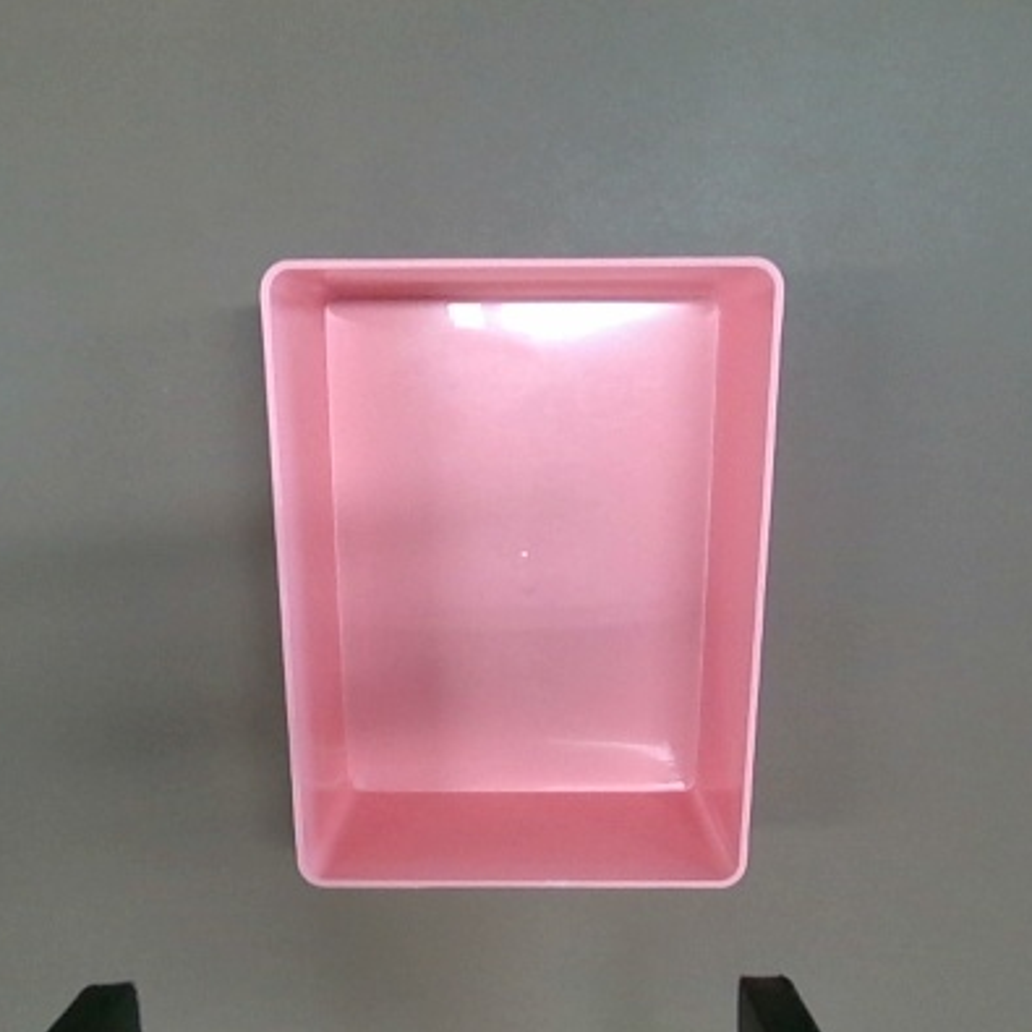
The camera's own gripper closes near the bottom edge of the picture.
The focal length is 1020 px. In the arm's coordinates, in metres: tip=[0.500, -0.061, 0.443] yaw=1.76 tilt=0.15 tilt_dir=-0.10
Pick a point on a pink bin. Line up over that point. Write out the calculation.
Pink bin: at (521, 448)
Spot straight below the gripper: (513, 536)
Gap right in the picture ~ 0.005 m
Gap up in the picture ~ 0.051 m
Picture right, in the arm's axes = (cos(yaw), sin(yaw)) = (cos(1.76), sin(1.76)) = (-0.188, 0.982)
Picture up, in the arm's axes = (-sin(yaw), cos(yaw)) = (-0.982, -0.188)
Move = gap right * picture right + gap up * picture up = 0.005 * (-0.188, 0.982) + 0.051 * (-0.982, -0.188) = (-0.051, -0.005) m
Goal = tip + move = (0.500, -0.061) + (-0.051, -0.005) = (0.449, -0.066) m
Distance to move = sqrt((-0.051)**2 + (-0.005)**2) = 0.051 m
Lined up to begin with (within 0.02 m)? 0.051 >= 0.02, so no
